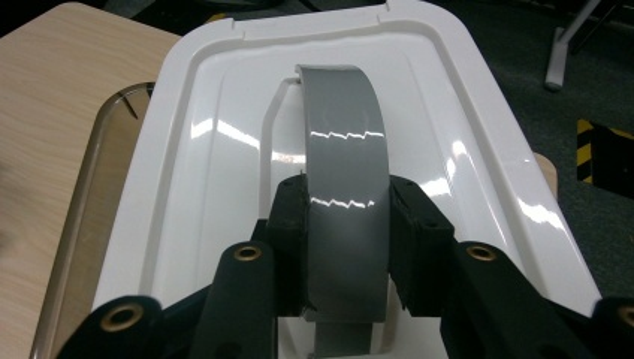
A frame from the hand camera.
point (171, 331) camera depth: 0.062 m
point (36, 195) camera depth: 0.349 m
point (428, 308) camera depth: 0.078 m
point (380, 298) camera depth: 0.089 m
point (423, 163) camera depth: 0.162 m
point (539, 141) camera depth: 1.281 m
